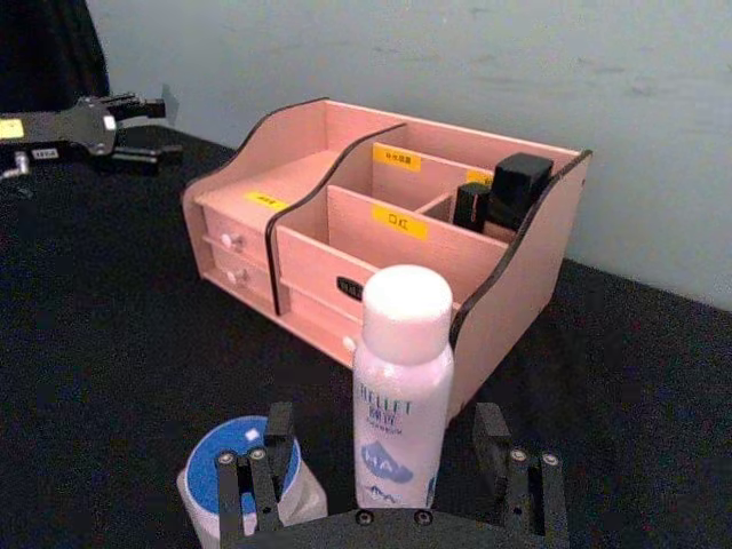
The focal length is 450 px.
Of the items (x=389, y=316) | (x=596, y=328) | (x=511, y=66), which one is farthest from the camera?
(x=511, y=66)

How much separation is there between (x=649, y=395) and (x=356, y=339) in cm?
21.3

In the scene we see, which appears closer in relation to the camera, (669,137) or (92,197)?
(669,137)

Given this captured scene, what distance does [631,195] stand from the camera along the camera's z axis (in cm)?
41.7

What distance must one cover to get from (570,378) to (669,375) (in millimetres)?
76

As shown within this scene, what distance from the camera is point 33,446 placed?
28.2 cm

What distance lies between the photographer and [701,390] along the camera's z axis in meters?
0.321

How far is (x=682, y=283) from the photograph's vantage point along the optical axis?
1.390 feet

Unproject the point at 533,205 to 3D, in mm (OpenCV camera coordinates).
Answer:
(107, -44, 283)

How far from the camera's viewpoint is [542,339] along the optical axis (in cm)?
36.7

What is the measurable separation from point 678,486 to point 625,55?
1.082 feet

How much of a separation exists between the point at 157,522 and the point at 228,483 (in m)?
0.158

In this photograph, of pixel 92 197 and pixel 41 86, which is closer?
pixel 92 197

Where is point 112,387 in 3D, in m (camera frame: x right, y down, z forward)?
(-0.181, 0.081, 0.323)

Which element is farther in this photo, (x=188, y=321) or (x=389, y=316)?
(x=188, y=321)

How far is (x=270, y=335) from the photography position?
37.1cm

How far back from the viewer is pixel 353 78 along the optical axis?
555 millimetres

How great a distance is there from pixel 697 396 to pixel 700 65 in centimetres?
25.2

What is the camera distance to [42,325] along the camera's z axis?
0.380m

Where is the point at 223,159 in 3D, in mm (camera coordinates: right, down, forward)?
(-227, -187, 730)

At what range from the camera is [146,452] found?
0.916ft

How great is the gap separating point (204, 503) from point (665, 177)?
433 millimetres

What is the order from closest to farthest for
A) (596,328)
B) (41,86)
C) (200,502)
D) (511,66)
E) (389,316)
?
(389,316) < (200,502) < (596,328) < (511,66) < (41,86)
